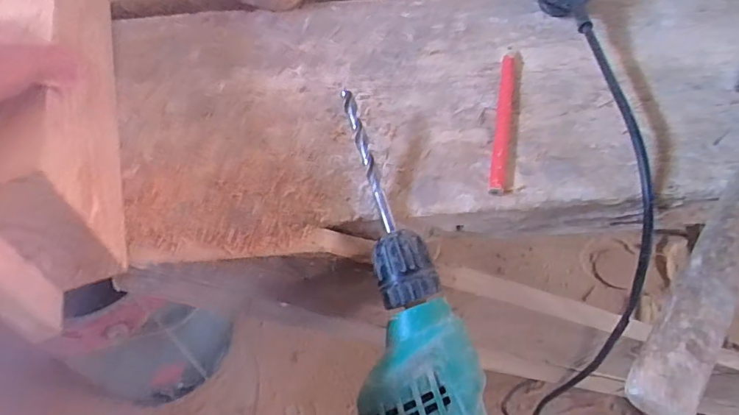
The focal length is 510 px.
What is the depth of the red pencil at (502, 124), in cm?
40.9
